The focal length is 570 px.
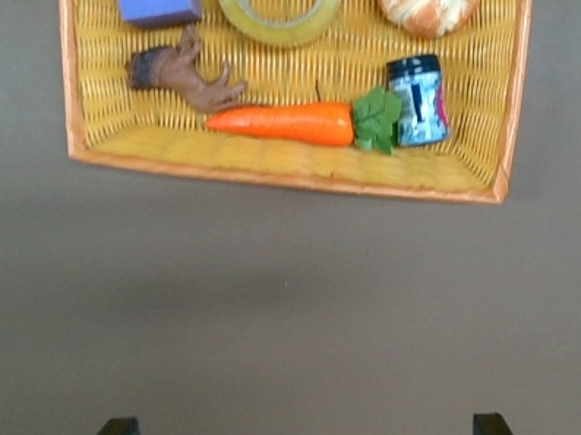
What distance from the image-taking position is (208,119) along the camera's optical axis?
0.548 meters

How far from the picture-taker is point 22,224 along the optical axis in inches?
23.64

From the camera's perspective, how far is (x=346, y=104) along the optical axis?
1.719 feet

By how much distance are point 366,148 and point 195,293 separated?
22.9 cm

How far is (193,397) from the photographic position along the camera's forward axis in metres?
0.608

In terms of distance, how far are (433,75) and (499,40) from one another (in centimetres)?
6.7

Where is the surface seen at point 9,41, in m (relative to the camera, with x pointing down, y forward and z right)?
(-0.170, 0.573, -0.270)

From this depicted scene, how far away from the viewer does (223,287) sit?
58.7cm

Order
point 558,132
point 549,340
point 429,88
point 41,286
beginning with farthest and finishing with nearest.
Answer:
1. point 41,286
2. point 549,340
3. point 558,132
4. point 429,88

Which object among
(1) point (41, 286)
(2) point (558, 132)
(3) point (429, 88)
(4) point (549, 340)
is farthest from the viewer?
(1) point (41, 286)

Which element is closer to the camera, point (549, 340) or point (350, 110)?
point (350, 110)

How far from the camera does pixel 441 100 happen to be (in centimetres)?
50.1

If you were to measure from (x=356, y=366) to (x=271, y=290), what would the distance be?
4.70 inches

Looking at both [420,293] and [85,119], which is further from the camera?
[420,293]

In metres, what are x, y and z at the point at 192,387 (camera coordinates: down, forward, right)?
(0.178, 0.607, -0.102)

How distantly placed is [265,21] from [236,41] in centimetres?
4.2

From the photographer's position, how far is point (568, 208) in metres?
0.541

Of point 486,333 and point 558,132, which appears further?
point 486,333

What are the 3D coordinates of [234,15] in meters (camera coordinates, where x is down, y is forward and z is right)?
(-0.181, 0.513, -0.049)

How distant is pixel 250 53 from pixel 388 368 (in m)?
0.346

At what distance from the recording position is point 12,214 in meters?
0.600

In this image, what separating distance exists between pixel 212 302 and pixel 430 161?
261 millimetres

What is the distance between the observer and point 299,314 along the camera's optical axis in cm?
58.3
